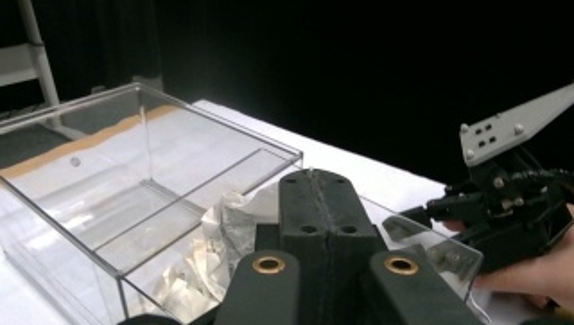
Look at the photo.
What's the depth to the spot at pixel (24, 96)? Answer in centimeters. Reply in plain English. From the lens, the spot at pixel (24, 96) is about 182.3 centimeters away.
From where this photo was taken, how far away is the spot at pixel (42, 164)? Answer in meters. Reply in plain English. The camera sees the spot at pixel (42, 164) at a depth of 0.309 meters.
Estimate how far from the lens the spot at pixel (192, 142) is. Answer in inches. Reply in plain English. The z-distance from the camera to the spot at pixel (192, 142) is 13.6 inches.
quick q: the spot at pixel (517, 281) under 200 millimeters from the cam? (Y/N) N
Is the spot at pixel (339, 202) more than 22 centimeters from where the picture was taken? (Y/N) N
